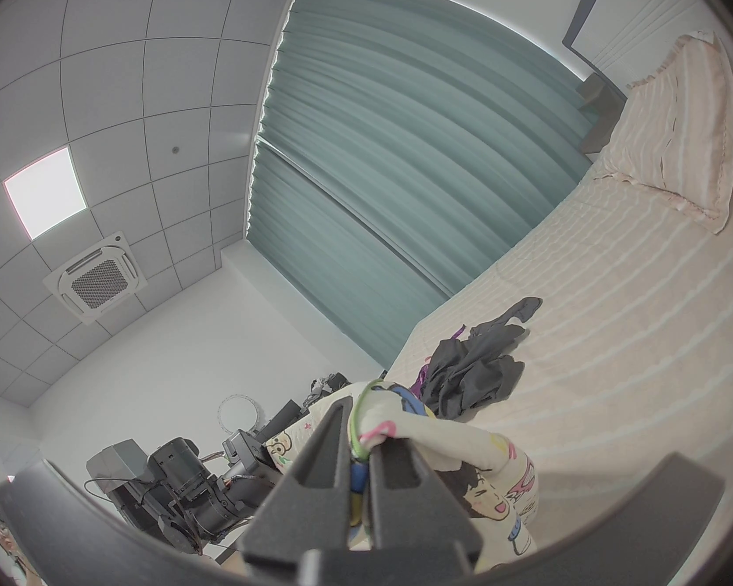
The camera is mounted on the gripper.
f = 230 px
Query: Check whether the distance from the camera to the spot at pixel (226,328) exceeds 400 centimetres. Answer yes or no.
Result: No.
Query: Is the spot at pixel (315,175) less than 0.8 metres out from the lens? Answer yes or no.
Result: No.
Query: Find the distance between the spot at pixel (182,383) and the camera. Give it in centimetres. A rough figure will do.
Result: 211 centimetres.
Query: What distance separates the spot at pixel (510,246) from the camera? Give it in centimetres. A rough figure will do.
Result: 140 centimetres.
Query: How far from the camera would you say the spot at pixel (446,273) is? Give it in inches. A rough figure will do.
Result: 70 inches.
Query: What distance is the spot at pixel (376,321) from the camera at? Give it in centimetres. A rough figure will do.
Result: 259 centimetres.
